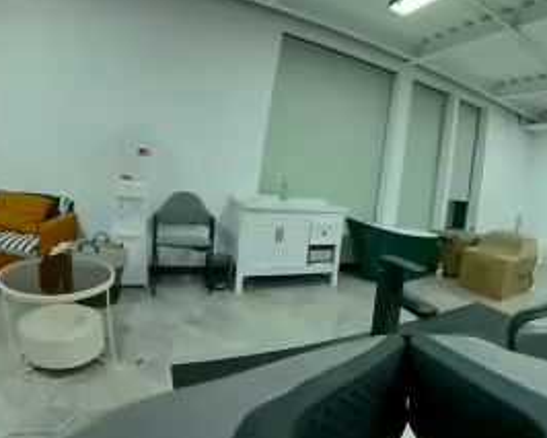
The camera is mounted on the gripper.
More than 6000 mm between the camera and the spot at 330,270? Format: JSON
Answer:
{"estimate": false}
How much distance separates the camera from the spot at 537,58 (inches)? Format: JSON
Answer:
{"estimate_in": 108.8}
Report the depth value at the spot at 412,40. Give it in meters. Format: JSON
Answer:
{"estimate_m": 3.512}
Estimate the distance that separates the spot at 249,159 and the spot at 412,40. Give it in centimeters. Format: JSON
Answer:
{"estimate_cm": 269.1}
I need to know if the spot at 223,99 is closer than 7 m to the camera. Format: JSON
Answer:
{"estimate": true}
